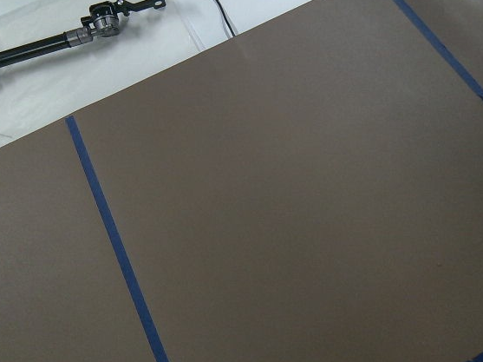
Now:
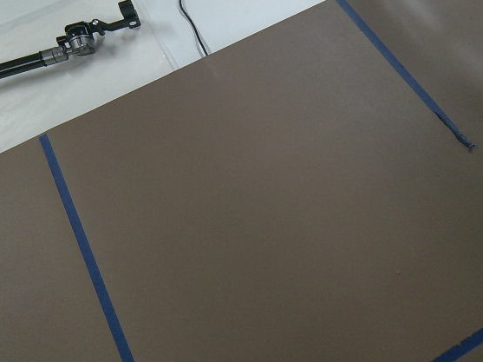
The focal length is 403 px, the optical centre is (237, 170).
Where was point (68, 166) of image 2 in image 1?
[95, 148]
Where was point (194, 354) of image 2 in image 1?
[224, 343]
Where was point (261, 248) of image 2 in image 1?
[293, 236]
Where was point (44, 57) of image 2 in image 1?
[69, 38]
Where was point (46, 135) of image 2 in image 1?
[72, 117]
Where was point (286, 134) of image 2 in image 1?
[320, 117]
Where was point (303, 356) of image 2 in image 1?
[337, 348]
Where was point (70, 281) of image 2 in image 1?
[98, 266]
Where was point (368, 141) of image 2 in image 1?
[408, 126]
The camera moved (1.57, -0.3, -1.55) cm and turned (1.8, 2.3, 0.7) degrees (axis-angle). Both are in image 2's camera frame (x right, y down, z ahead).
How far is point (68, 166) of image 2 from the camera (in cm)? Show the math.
Match in image 1: (95, 148)
Lens distortion: small
Corrected for the turn = (95, 148) rotated by (-1.8, -2.3, -0.7) degrees = (77, 162)
Parallax in x = 77 - 68 = 9 px, too small to triangulate
Depth by eye ≈ 44.8 cm
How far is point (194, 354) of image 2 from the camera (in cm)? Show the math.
Match in image 1: (224, 343)
Lens distortion: small
Corrected for the turn = (224, 343) rotated by (-1.8, -2.3, -0.7) degrees = (210, 359)
Parallax in x = 210 - 194 = 16 px
Pixels from centre = 210 - 237 = -27 px
Depth = (focal length · move right - pixels from centre · move ahead) / parallax = (403 · 1.57 - (-27) · (-1.55)) / 16 = (632.71 - 41.85) / 16 = 590.86 / 16 = 36.9 cm
